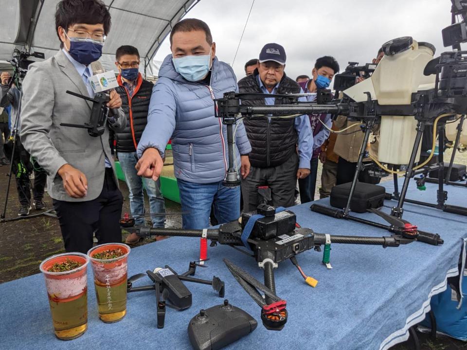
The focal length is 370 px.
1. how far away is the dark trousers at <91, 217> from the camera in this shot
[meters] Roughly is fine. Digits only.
1.4
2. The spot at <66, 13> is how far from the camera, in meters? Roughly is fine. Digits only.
1.3
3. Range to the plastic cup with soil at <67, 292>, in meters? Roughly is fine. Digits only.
0.8
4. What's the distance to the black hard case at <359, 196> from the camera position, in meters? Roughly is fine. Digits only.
1.7
